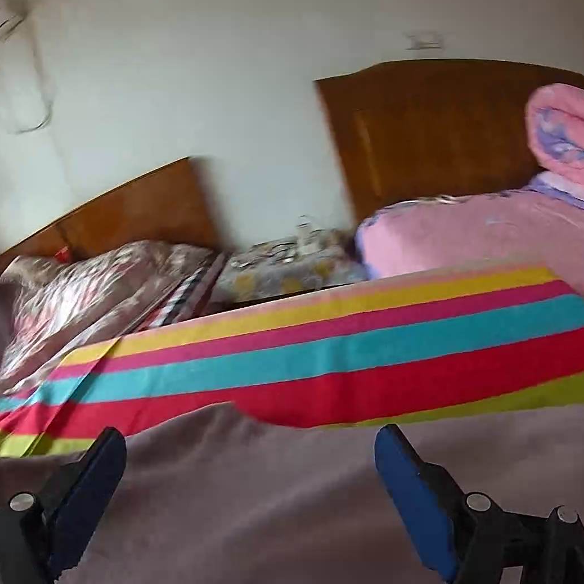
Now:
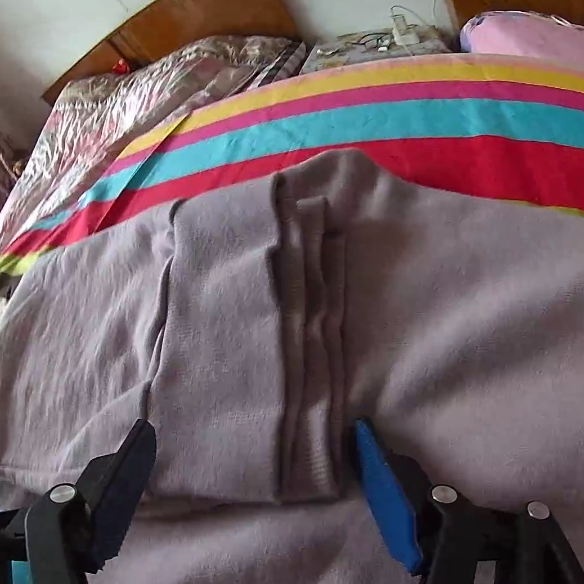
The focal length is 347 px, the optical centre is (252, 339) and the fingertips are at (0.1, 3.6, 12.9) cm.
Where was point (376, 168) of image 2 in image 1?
[240, 414]
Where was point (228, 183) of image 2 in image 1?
[147, 416]
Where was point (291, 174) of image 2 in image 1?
[185, 418]
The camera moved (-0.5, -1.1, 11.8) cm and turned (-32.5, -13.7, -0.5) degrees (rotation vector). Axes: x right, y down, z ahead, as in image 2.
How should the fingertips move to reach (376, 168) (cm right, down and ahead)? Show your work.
In image 1: (240, 414)
Lens distortion: too large to triangulate
Depth by eye: about 16.7 cm
Right of the camera: about 6.9 cm
Down from the camera: about -9.5 cm
From the fingertips = (right, down, depth) - fingertips = (6.9, -9.5, 16.7) - (0.1, 3.6, 12.9) = (6.8, -13.1, 3.8) cm
Would the fingertips close on that exact spot? no
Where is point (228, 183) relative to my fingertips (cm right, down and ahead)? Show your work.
In image 1: (147, 416)
Lens distortion: too large to triangulate
Depth by eye: about 26.2 cm
Right of the camera: about -1.9 cm
Down from the camera: about -12.8 cm
From the fingertips = (right, down, depth) - fingertips = (-1.9, -12.8, 26.2) - (0.1, 3.6, 12.9) = (-2.0, -16.4, 13.3) cm
Would the fingertips close on that exact spot? no
